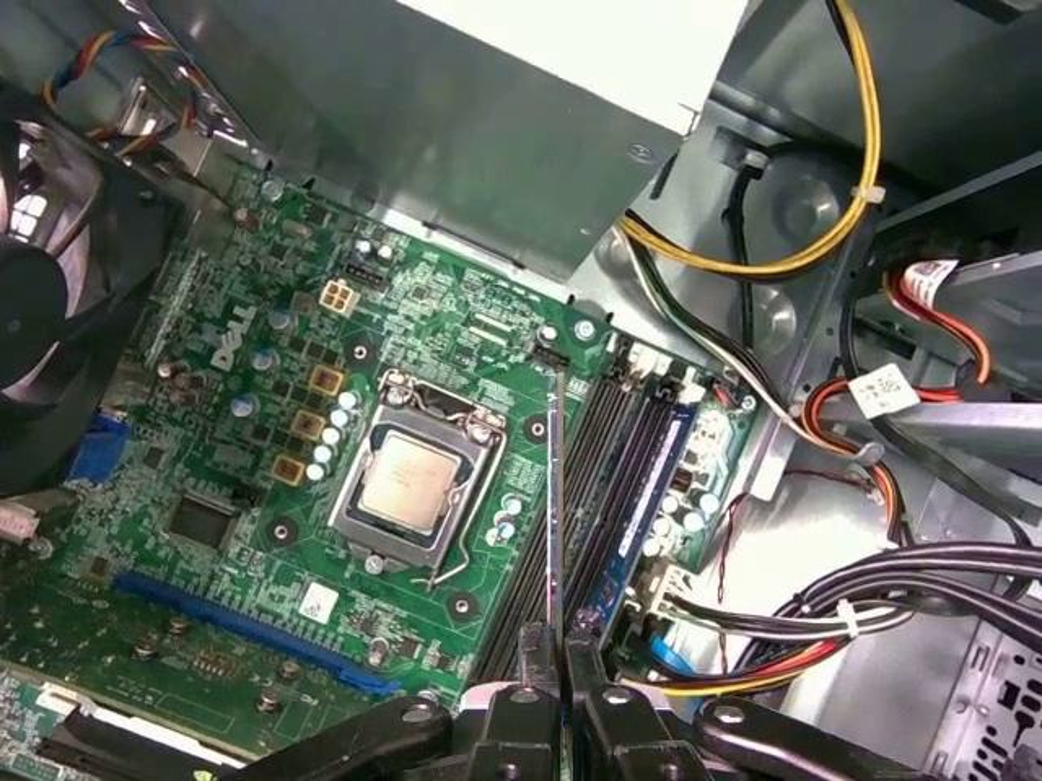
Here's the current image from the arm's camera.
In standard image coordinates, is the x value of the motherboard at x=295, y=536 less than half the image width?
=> yes
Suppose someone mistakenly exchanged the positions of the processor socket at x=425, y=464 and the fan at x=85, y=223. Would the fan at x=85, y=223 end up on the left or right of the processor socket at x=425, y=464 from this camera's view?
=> right
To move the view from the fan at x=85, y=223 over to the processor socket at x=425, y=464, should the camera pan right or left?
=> right
